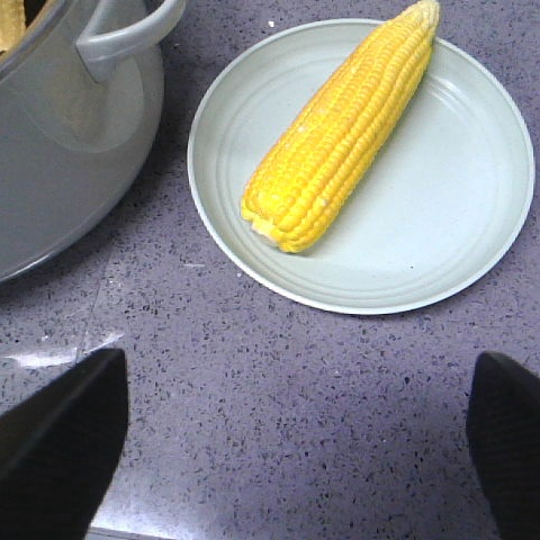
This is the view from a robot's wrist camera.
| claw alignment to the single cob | right by 0.020 m / up by 0.026 m |
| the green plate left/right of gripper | right |
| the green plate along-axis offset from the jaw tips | 0.207 m |
